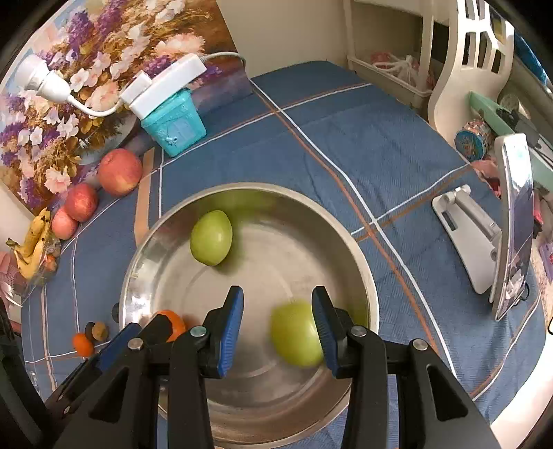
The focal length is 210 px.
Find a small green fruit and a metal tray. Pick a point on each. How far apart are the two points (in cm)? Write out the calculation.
Small green fruit: pixel (212, 231), depth ≈ 17.8 cm
Metal tray: pixel (290, 247), depth ≈ 18.9 cm
Difference in the image plane ≈ 7.0 cm
Depth difference = 18.9 - 17.8 = 1.1 cm
Total distance = √(difference in the image plane² + depth difference²) = √(7.0² + 1.1²) = 7.1 cm
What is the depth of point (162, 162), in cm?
28.9
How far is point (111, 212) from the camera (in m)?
0.27
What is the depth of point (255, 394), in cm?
14.4
